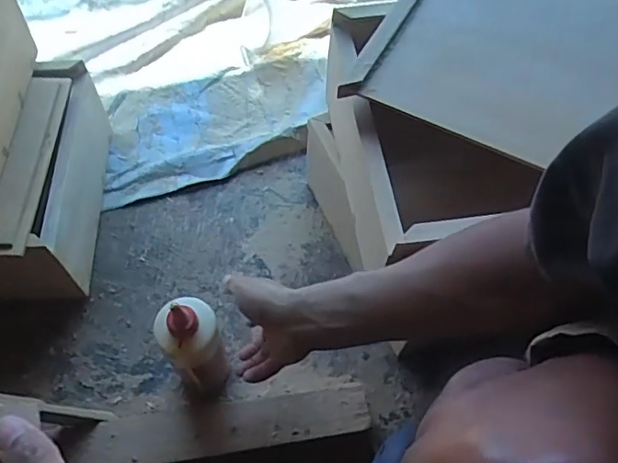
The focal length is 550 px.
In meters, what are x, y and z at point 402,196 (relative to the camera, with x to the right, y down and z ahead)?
(0.115, -0.044, 0.688)

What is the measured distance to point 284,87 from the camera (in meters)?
0.932

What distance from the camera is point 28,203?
2.089 ft

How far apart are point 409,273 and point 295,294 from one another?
10.9 cm

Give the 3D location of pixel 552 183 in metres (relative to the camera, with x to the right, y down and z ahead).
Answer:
(0.128, -0.025, 0.298)

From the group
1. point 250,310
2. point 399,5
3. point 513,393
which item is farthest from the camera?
point 399,5

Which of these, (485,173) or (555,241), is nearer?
(555,241)

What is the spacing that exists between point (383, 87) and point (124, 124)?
507mm

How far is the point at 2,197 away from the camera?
62.9 cm

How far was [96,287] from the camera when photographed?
2.448 ft

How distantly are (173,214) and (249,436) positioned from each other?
13.50 inches

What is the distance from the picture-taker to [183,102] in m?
0.914

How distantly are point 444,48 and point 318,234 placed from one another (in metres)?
0.331

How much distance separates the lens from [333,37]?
61.9cm

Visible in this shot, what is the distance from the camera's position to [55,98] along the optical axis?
72.7cm

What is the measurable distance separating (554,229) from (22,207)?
0.569 meters

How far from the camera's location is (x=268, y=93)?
92.7cm

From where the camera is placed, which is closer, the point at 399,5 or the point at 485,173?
the point at 399,5

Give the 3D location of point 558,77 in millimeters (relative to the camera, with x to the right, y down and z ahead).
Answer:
(243, -150, 552)

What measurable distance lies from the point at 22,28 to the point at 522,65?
1.980 feet

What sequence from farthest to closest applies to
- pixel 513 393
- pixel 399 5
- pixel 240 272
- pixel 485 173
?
pixel 240 272 > pixel 485 173 > pixel 399 5 > pixel 513 393

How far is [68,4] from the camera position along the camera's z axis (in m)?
1.001

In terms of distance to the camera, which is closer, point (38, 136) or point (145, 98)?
point (38, 136)
